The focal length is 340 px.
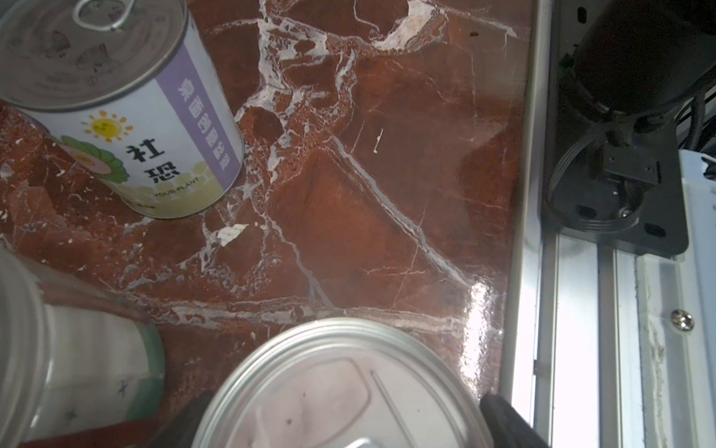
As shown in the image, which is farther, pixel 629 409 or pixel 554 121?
pixel 554 121

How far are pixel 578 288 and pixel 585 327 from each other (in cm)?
1.8

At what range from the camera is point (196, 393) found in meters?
0.15

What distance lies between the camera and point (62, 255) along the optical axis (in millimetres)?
170

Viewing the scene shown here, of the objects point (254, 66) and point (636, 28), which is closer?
point (636, 28)

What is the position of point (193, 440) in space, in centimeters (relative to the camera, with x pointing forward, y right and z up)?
(7.9, -4.0, -4.8)

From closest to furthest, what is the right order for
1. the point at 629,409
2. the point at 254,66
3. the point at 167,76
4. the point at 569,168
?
the point at 167,76
the point at 629,409
the point at 569,168
the point at 254,66

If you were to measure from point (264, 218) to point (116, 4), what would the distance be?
105mm

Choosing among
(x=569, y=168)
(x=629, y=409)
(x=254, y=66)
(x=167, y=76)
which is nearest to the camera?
(x=167, y=76)

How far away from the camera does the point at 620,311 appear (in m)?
0.17

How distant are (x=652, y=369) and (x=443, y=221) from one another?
0.11 m

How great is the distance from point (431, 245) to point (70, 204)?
0.659ft

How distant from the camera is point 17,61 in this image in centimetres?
11.5

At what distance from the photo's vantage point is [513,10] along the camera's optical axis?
0.26 meters

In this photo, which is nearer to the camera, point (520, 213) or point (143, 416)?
point (143, 416)

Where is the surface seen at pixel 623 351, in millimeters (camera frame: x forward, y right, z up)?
(168, 127, -57)

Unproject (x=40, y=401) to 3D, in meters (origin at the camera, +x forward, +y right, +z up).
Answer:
(0.086, -0.084, -0.044)

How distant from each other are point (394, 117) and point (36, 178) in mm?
213

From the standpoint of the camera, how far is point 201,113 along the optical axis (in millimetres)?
144

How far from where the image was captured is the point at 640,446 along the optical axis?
0.501 ft

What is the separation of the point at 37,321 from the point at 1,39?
0.338 ft

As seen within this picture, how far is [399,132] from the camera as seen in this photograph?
0.691ft

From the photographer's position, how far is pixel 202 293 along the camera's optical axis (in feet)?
0.55
